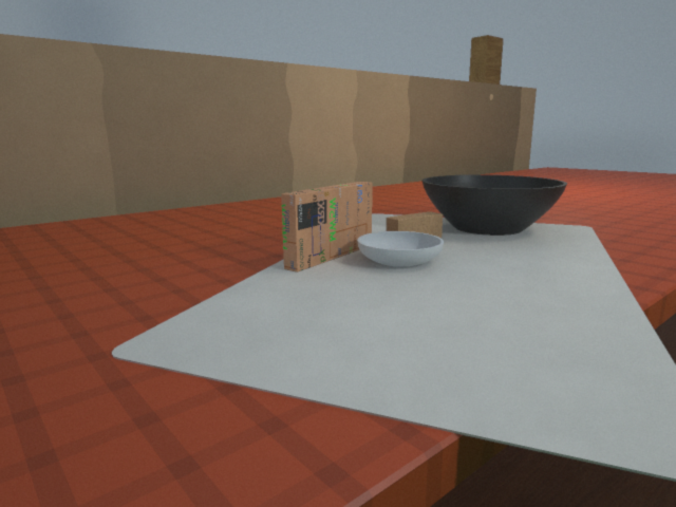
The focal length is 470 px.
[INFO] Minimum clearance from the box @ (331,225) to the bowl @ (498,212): 97 millimetres
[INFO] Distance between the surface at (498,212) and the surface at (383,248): 186 millimetres
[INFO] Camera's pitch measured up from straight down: 75 deg
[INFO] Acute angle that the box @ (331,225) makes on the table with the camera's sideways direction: 53 deg
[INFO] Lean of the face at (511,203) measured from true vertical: 29 deg
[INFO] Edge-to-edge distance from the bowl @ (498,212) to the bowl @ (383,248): 86 millimetres
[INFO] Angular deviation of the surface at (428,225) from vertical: 0 deg
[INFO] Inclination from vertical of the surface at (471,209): 36 deg
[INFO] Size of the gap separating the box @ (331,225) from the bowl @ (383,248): 15 millimetres
